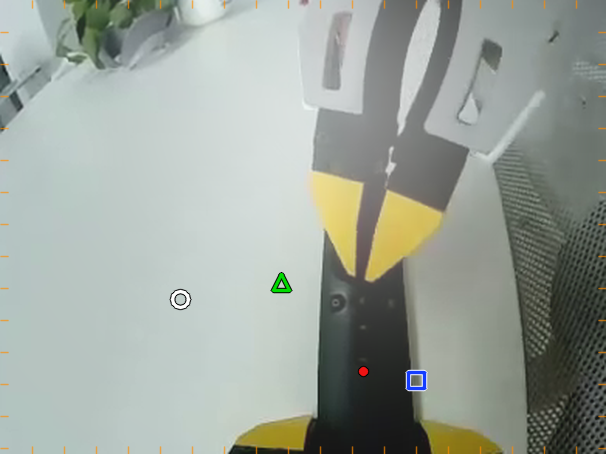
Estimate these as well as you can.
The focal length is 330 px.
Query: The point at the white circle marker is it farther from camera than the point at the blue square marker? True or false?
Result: true
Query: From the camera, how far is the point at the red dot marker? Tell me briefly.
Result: It's 11.5 cm away.
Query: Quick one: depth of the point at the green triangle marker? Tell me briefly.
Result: Looks like 16.2 cm.
